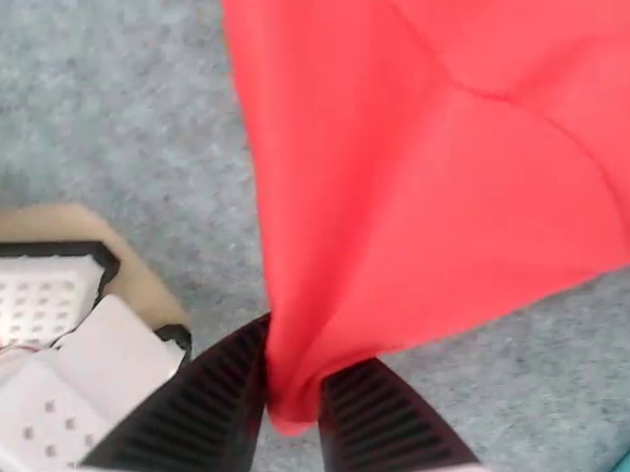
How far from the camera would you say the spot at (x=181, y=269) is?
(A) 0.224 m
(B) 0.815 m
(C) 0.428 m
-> (A) 0.224 m
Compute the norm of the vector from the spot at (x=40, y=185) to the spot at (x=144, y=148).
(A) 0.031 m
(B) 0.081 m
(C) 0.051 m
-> (C) 0.051 m
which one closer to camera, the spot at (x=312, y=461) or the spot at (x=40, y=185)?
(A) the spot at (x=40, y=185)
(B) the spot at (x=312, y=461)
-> (A) the spot at (x=40, y=185)
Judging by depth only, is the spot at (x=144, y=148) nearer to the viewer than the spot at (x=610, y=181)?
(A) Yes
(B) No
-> (B) No
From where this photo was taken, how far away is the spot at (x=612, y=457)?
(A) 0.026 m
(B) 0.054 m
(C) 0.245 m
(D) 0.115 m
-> (C) 0.245 m
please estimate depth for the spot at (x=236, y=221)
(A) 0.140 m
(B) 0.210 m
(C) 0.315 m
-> (B) 0.210 m
